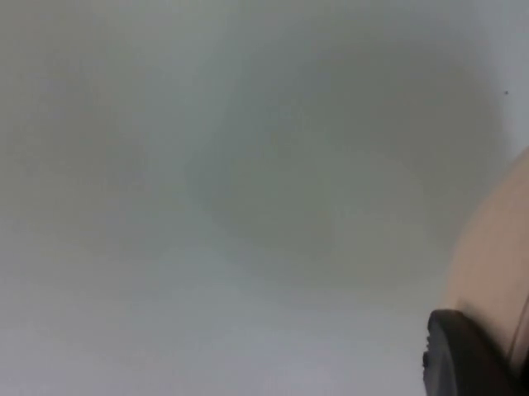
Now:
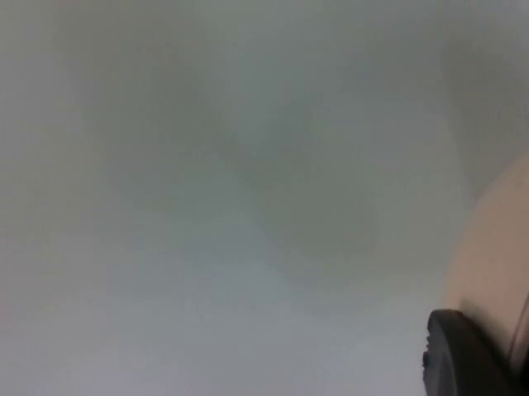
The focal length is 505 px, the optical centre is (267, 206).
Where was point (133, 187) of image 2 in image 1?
out of view
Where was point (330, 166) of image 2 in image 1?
[206, 141]
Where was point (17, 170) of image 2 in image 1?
out of view
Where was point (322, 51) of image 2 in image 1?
[200, 11]
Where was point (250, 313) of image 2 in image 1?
[108, 312]
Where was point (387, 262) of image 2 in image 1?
[267, 252]
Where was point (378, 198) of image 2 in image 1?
[259, 180]
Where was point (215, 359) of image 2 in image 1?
[62, 367]
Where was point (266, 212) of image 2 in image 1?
[130, 191]
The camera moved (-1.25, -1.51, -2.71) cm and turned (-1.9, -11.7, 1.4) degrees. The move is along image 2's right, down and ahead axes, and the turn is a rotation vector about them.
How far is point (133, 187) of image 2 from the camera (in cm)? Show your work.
Match in image 1: out of view, so can't triangulate
Depth by eye ≈ 24.4 cm
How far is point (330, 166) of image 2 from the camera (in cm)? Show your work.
Match in image 1: (206, 141)
Lens distortion: small
Corrected for the turn = (206, 141) rotated by (1.9, 11.7, -1.4) degrees = (308, 124)
Parallax in y = 124 − 166 = -42 px
Pixels from centre = 124 − 206 = -82 px
Depth = (focal length × move down − pixels from centre × move ahead) / parallax = (505 × (-1.51) − (-82) × (-2.71)) / (-42) = (-762.55 − 222.22) / (-42) = -984.77 / (-42) = 23.4 cm
